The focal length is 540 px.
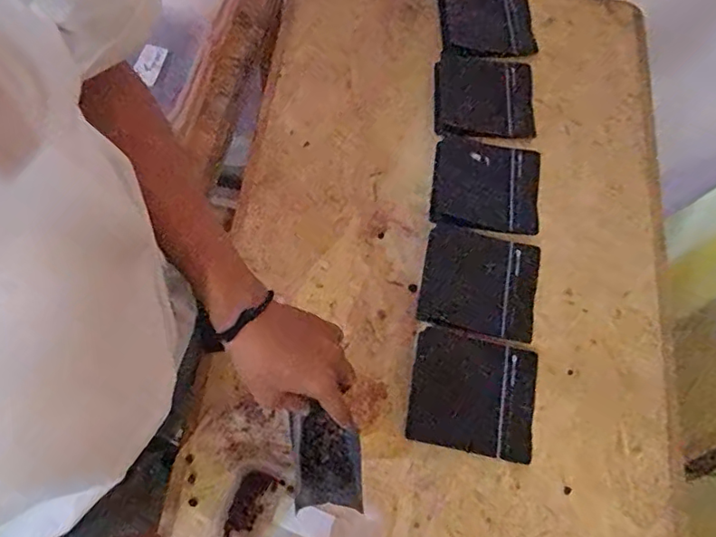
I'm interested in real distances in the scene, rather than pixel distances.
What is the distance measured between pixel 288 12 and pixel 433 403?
0.655 meters

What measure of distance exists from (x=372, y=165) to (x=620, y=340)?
39.8cm

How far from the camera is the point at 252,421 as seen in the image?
63.5 centimetres

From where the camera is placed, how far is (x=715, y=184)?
1415 mm

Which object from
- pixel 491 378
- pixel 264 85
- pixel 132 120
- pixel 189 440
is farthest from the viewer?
pixel 264 85

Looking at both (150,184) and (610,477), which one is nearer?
(150,184)

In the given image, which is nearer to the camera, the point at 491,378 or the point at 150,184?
the point at 150,184

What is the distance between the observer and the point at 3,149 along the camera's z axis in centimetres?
20.4

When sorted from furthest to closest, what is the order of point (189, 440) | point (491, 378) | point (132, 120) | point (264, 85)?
point (264, 85) → point (491, 378) → point (189, 440) → point (132, 120)

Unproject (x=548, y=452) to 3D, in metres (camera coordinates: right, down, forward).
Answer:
(0.221, 0.217, 0.672)

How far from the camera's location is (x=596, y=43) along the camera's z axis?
896 mm

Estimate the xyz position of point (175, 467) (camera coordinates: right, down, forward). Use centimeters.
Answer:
(-21.4, 23.3, 60.8)

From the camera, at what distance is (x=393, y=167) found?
2.591ft

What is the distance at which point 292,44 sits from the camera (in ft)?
2.793

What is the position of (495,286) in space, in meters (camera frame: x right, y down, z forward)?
(0.176, 0.023, 0.734)

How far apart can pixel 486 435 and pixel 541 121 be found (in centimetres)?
46.0

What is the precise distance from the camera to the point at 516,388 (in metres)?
0.682

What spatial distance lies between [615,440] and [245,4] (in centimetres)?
81.2

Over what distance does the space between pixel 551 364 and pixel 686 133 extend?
100.4cm

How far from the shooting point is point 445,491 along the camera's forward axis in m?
0.640

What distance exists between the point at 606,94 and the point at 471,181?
0.264 meters

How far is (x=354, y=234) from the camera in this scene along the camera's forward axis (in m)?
0.741
